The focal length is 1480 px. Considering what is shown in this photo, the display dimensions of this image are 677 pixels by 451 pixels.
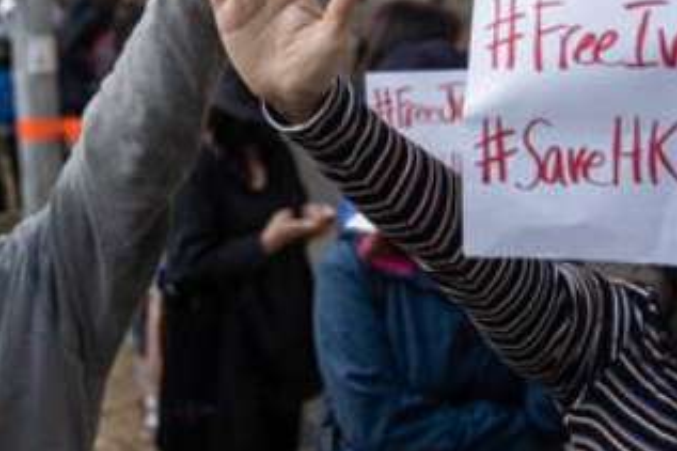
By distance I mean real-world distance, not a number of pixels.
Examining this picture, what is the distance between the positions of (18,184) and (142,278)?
894 cm

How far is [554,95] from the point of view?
1.72 m

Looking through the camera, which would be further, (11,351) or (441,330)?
(441,330)

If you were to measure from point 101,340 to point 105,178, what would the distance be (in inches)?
8.7

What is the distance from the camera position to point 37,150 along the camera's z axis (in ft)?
26.3

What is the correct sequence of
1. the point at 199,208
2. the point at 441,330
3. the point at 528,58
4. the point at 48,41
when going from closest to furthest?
the point at 528,58 < the point at 441,330 < the point at 199,208 < the point at 48,41

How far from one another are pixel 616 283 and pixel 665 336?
0.42 feet

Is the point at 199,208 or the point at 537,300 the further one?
the point at 199,208

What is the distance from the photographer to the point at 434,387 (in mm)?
2654

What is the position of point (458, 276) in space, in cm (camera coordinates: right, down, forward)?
(15, 6, 187)

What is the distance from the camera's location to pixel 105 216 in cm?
182

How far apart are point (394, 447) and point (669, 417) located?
80cm

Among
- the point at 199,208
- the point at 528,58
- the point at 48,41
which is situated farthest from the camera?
the point at 48,41

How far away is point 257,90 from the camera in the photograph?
1.71m

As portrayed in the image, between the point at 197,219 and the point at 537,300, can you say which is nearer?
the point at 537,300

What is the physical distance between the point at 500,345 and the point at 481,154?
0.32 meters

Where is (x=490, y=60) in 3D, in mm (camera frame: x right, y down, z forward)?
(174, -190, 1727)

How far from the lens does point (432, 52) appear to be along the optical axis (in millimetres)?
2883

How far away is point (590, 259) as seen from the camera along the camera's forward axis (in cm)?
174

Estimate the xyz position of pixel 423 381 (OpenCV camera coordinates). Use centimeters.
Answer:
(15, 27, 265)

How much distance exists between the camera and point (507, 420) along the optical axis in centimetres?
264

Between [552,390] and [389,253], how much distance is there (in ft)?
2.37

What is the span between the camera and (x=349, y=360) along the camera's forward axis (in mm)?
2681
